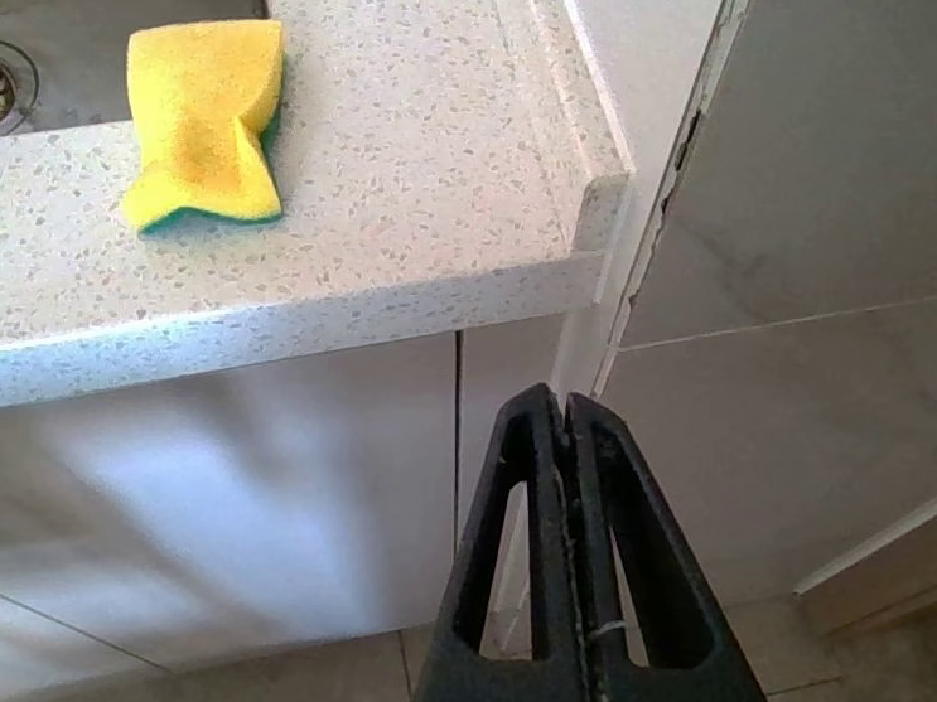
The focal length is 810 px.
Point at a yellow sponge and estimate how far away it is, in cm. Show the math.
Pixel: (207, 63)
Endpoints: (133, 124), (266, 125)
Size in pixels = √((266 − 133)² + (125 − 124)²) = 133 px
Physical size ≈ 5.1 cm
Distance = focal length × physical size ÷ size in pixels = 810 × 5.1 ÷ 133 = 31.1 cm
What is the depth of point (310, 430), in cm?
48.3
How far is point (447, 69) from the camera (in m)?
0.358
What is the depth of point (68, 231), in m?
0.319
